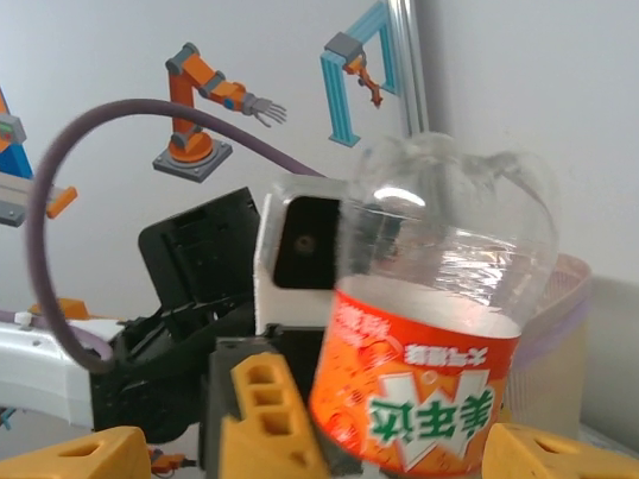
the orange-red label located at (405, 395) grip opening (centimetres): 5
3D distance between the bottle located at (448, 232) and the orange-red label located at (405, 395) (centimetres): 5
